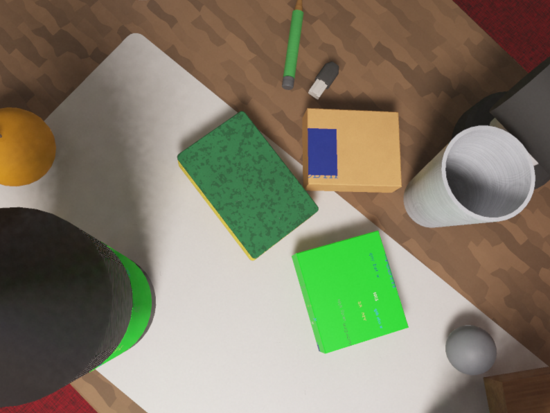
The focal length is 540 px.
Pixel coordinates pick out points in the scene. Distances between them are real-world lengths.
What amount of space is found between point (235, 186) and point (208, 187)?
0.079 feet

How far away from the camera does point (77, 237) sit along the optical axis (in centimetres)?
24.7

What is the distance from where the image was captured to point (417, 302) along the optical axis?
1.655 ft

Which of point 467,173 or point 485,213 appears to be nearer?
point 485,213

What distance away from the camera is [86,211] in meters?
0.482

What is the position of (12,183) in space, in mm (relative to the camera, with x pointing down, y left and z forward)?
(-18, 215, 444)

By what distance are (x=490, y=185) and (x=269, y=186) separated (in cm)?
19.0

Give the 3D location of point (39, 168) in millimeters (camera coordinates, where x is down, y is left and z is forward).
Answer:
(-31, 192, 445)

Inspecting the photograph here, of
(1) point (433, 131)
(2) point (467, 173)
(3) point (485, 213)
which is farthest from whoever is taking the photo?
(1) point (433, 131)

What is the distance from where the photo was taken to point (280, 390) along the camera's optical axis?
0.475 meters

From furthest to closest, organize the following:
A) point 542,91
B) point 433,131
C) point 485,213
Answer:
point 433,131 → point 485,213 → point 542,91

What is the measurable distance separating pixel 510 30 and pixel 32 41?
135.3cm

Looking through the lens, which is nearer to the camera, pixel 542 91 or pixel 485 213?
pixel 542 91

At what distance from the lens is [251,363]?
47.6 centimetres

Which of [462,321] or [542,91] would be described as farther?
[462,321]

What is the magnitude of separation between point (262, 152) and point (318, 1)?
18.0cm

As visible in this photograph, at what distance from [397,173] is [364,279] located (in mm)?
101

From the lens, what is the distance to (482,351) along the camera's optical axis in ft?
1.509

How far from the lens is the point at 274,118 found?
52.0cm

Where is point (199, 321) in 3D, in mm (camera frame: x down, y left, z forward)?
(101, 67, 477)

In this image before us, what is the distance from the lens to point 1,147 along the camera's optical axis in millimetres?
424

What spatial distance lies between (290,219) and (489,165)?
175 millimetres

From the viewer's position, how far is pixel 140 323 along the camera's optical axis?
0.379 metres
